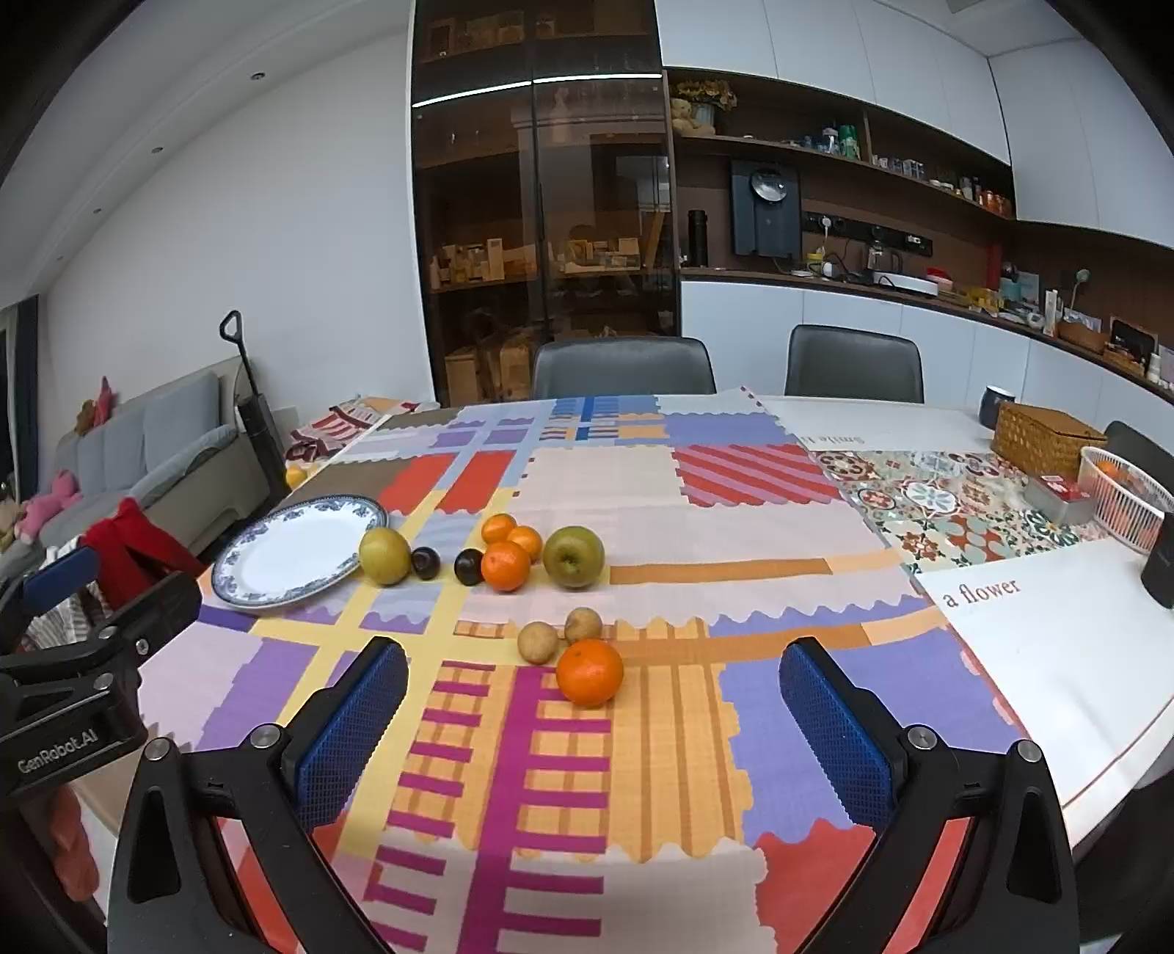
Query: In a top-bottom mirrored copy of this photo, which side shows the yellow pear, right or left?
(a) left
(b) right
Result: (a) left
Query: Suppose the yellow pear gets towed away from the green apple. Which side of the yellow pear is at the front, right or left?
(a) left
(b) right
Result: (a) left
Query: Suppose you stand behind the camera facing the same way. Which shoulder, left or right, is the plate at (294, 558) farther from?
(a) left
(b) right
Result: (b) right
